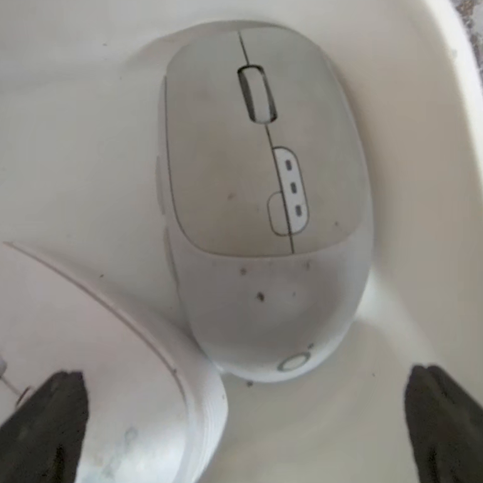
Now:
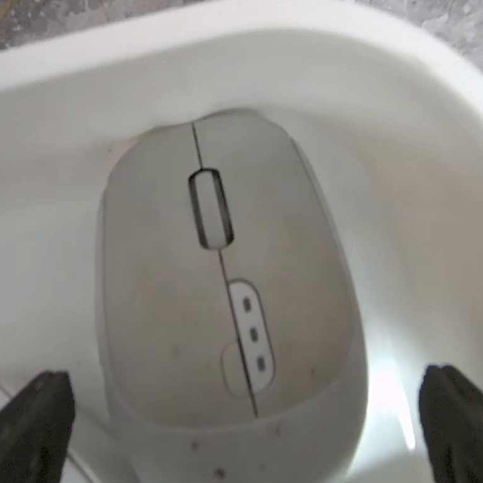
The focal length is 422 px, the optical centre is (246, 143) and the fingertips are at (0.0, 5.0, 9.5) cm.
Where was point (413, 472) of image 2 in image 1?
[382, 341]
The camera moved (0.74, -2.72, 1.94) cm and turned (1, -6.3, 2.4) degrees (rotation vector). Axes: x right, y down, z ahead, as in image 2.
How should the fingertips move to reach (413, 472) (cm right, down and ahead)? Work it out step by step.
Same point in image 1: (382, 341)
Lens distortion: small
Corrected for the turn = (382, 341) rotated by (-1, 6.3, -2.4) degrees = (446, 352)
Disparity in y = 352 - 472 = -120 px
Pixels from centre = 352 - 143 = 209 px
Depth = (focal length · move down - pixels from centre · move ahead) / disparity = (422 · (-2.72) - 209 · 1.94) / (-120) = (-1147.84 - 405.46) / (-120) = -1553.3 / (-120) = 12.9 cm
Right of the camera ≈ 5.2 cm
Down from the camera ≈ 9.4 cm
From the fingertips = (right, down, depth) - fingertips = (5.2, 9.4, 12.9) - (0.0, 5.0, 9.5) = (5.2, 4.4, 3.4) cm
Is that point where the fingertips would close? no
